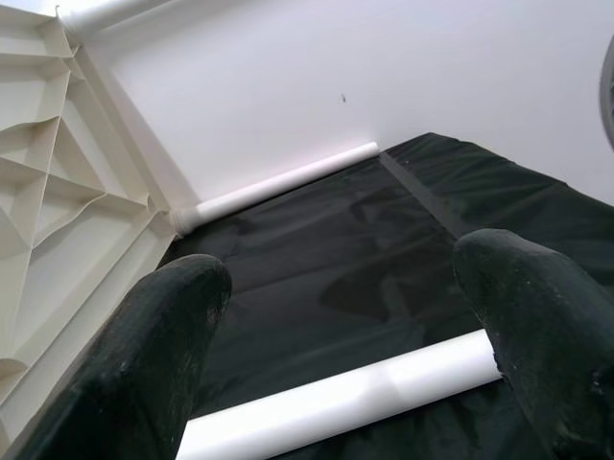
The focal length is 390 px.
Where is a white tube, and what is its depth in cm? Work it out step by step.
Position in the image: (278, 424)
Edge pixels: (327, 379), (343, 431)
Size in the image = √((343 - 327)² + (431 - 379)²) = 54 px
True size ≈ 3.0 cm
Distance = focal length × true size / size in the image = 390 × 3.0 / 54 = 21.7 cm
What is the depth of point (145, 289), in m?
0.07
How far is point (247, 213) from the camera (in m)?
0.70
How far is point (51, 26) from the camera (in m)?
0.54
